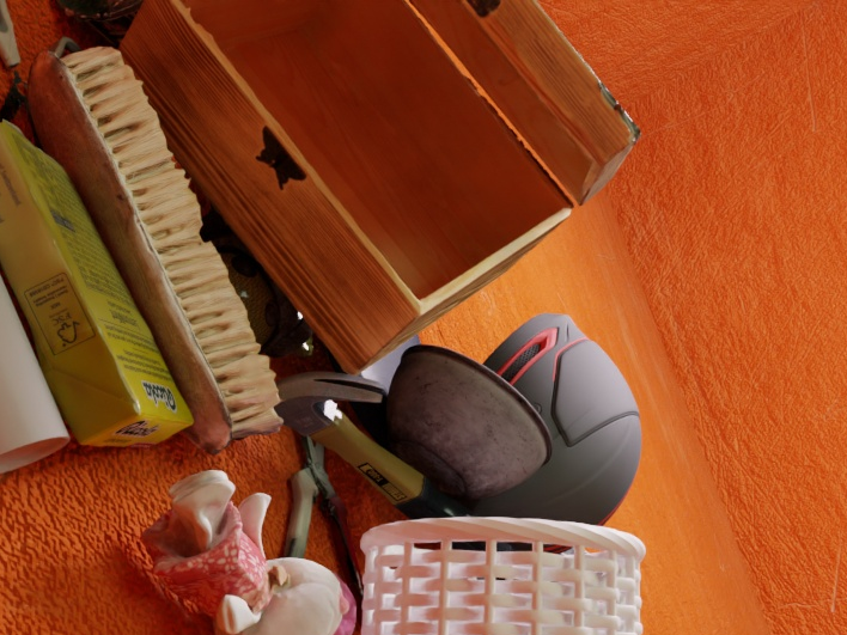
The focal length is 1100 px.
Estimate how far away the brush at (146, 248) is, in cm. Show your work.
Edges: (62, 53), (252, 435)
Physical size across the view ≈ 27.2 cm
Size in pixels = √((252 − 62)² + (435 − 53)²) = 427 px
Depth = focal length × physical size / size in pixels = 1100 × 27.2 / 427 = 70.1 cm
